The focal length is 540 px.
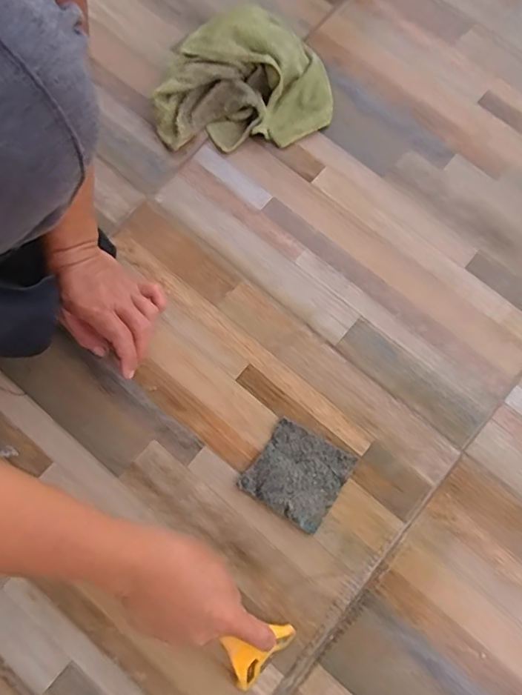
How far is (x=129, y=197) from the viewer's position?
0.558m

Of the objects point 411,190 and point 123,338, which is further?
point 411,190

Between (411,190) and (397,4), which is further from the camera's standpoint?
(397,4)

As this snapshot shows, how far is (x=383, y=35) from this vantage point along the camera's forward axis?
0.622 metres

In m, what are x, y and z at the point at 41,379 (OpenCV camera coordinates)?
(-0.209, 0.031, 0.517)

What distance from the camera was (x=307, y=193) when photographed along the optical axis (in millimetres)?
569

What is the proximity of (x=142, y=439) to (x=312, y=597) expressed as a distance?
20.6 cm

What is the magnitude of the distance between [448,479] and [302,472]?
0.137 meters

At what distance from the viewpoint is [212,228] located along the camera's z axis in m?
0.556

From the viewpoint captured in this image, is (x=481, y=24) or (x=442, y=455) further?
(x=481, y=24)

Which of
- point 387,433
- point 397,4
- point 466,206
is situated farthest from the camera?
point 397,4

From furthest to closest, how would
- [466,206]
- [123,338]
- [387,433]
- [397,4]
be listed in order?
[397,4]
[466,206]
[387,433]
[123,338]

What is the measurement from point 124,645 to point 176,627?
0.108 metres

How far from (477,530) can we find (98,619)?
34.3cm

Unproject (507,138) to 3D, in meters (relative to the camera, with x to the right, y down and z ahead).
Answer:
(0.264, -0.224, 0.582)

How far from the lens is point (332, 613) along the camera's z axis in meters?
0.471

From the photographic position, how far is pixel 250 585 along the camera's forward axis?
0.473m

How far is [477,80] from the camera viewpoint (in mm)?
600

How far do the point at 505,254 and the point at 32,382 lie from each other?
482 millimetres

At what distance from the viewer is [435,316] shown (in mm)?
534

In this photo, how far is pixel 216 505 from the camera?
0.490 metres

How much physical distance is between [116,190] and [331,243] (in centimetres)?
22.6

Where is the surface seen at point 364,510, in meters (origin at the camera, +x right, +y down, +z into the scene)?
(0.094, 0.148, 0.493)
